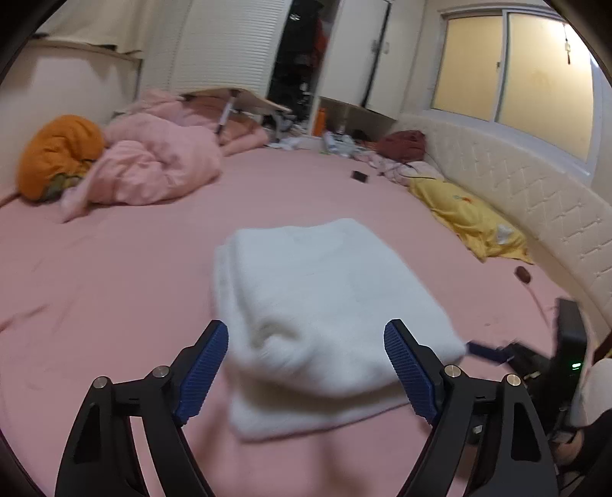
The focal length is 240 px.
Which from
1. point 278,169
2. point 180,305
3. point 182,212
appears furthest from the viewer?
point 278,169

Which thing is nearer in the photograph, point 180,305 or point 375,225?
point 180,305

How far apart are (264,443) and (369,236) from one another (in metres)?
0.286

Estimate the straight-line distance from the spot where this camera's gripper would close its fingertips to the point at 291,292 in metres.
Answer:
0.072

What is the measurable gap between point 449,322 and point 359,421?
12.8cm

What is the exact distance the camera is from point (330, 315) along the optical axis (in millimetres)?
186

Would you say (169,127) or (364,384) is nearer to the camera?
(364,384)

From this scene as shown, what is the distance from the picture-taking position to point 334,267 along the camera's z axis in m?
0.251

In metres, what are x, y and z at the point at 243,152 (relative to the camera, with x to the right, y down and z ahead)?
(-0.294, -0.504, 1.004)

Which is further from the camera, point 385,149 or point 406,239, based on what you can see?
point 385,149

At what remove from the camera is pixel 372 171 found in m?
1.224

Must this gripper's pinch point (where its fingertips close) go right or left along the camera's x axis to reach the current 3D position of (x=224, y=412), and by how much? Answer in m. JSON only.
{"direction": "left", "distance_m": 0.068}

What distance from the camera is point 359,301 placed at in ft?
0.679

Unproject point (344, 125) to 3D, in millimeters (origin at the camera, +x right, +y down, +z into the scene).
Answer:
(290, -1019, 1571)

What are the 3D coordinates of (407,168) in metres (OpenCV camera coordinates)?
(0.538, -0.478, 1.098)

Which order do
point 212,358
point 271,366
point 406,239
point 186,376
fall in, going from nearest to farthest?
point 186,376 < point 212,358 < point 271,366 < point 406,239

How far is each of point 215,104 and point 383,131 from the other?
1.363 meters

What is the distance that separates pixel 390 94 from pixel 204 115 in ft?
4.283

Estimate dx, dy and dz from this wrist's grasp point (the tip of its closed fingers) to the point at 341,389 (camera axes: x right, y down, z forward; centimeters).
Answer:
(2.5, 5.4, 1.1)

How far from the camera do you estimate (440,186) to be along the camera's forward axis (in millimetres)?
844

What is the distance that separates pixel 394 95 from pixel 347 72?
0.400 meters

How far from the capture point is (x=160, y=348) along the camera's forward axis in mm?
190

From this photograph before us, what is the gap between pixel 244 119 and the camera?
3.398 feet

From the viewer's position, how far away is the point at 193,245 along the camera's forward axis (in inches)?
13.57

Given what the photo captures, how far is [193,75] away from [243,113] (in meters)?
0.458

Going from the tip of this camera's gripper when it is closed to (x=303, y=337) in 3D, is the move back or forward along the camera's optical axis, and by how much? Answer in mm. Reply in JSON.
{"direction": "forward", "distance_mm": 26}

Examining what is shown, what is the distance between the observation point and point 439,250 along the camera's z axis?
54.0 cm
